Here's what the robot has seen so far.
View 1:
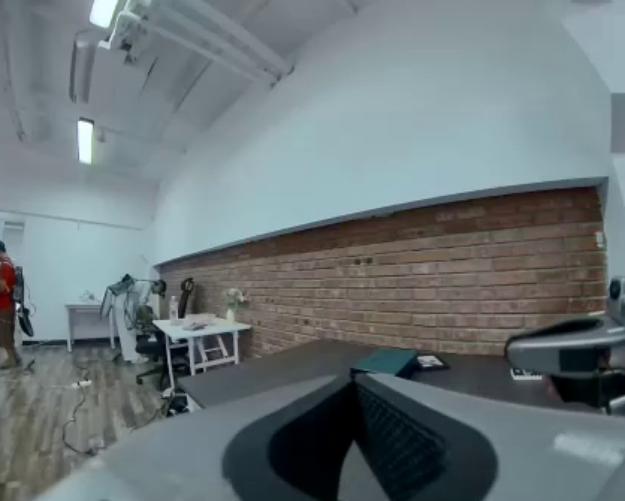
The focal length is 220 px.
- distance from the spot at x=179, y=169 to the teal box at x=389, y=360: 13 ft
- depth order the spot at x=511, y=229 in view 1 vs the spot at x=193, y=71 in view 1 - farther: The spot at x=193, y=71 in view 1
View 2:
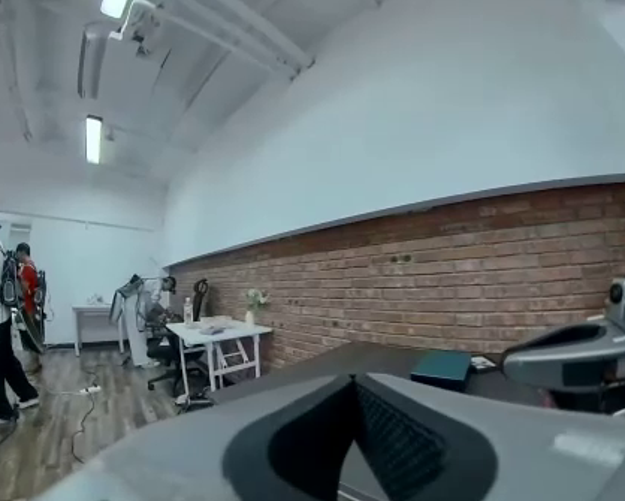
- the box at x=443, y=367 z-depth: 2 ft
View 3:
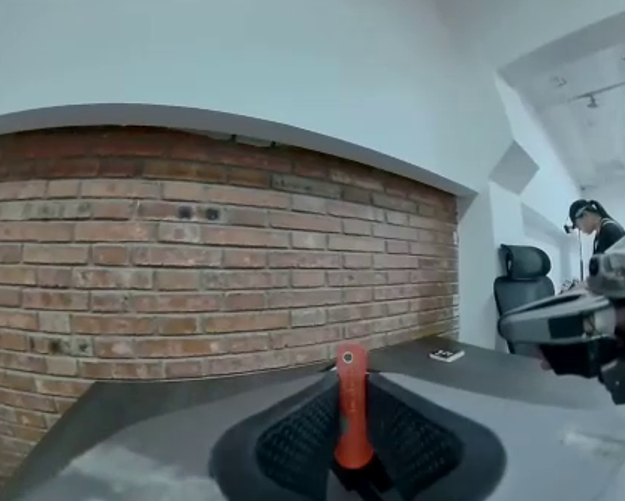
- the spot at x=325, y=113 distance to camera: 2 ft
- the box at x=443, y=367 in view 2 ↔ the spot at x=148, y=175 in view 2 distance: 16 ft
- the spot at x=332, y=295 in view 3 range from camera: 2 ft
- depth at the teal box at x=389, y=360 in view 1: 2 ft
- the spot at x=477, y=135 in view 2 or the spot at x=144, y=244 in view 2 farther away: The spot at x=144, y=244 in view 2
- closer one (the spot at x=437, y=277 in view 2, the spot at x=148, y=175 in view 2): The spot at x=437, y=277 in view 2
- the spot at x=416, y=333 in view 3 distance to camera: 3 ft
